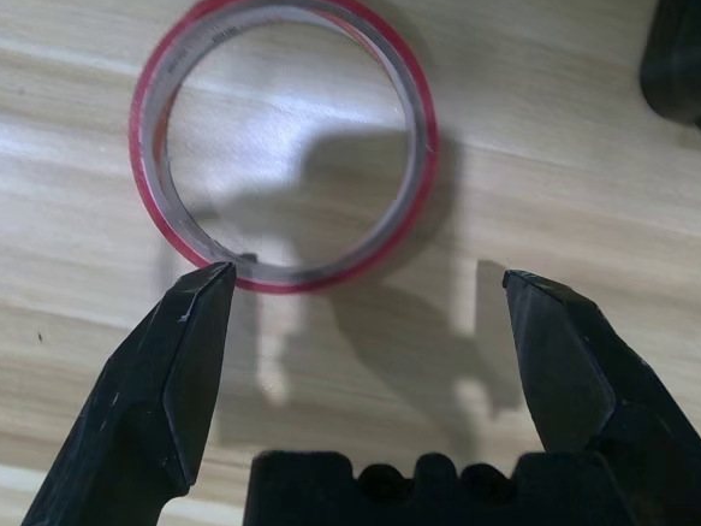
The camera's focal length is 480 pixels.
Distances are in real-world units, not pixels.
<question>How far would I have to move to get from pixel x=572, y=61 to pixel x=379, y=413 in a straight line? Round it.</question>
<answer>approx. 5 in</answer>
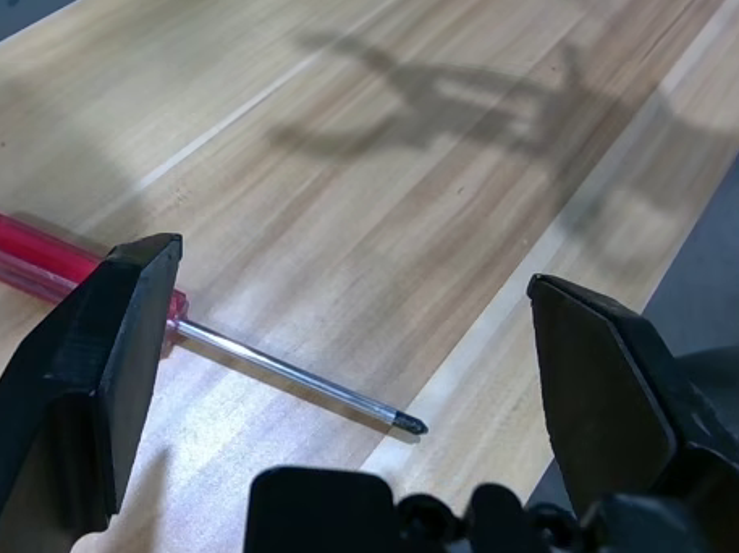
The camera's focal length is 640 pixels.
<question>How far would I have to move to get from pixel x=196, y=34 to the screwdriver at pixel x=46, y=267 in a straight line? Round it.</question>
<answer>approx. 6 in</answer>
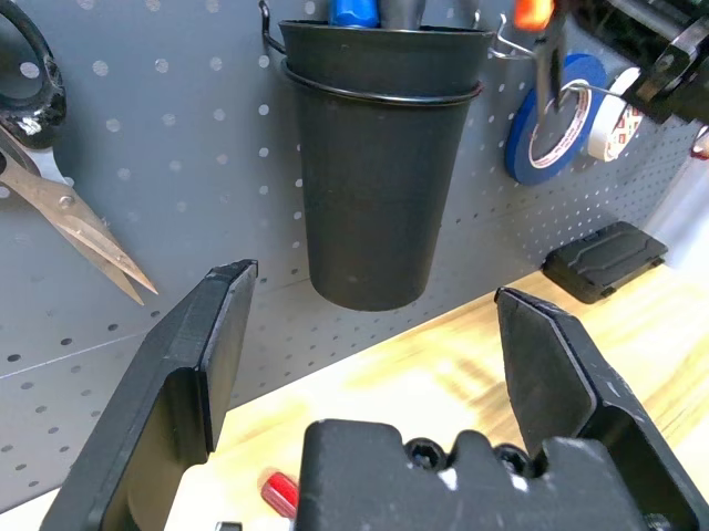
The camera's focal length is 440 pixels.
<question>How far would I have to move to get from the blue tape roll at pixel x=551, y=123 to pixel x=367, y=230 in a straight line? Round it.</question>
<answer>approx. 11 in</answer>
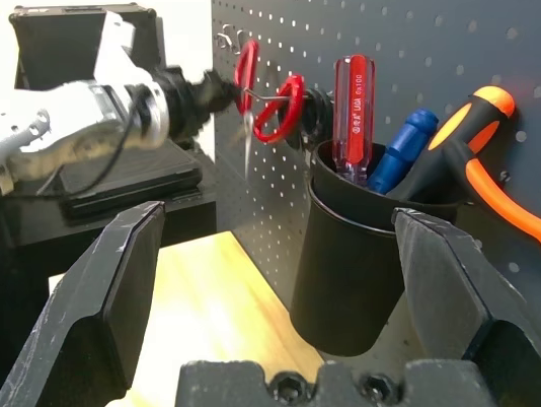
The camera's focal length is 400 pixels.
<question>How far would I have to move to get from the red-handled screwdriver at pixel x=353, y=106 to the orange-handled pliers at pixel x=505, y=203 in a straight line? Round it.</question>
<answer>approx. 4 in</answer>
